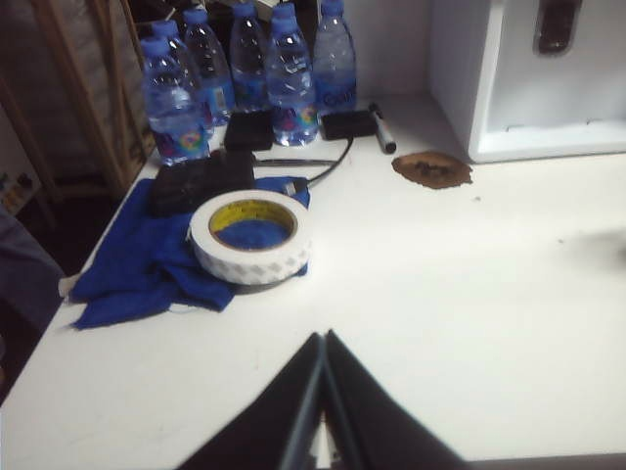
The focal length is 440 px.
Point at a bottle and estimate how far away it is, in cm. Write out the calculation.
Position in the image: (288, 63)
Edge pixels: (267, 76), (311, 72)
Span in pixels = sqrt((311 - 267)^2 + (76 - 72)^2) = 44 px
Real span: about 6.0 cm
Depth = focal length * real span / span in pixels = 440 * 6.0 / 44 = 60.0 cm
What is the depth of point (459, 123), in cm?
59.8
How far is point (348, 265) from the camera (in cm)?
44.0
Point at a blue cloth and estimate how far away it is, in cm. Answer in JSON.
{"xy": [144, 269], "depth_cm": 44.0}
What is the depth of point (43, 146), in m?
1.893
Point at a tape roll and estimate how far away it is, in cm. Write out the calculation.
Position in the image: (236, 264)
Edge pixels: (191, 237), (309, 237)
Span in pixels = 309 - 191 = 118 px
Real span: about 11.0 cm
Depth = focal length * real span / span in pixels = 440 * 11.0 / 118 = 41.0 cm
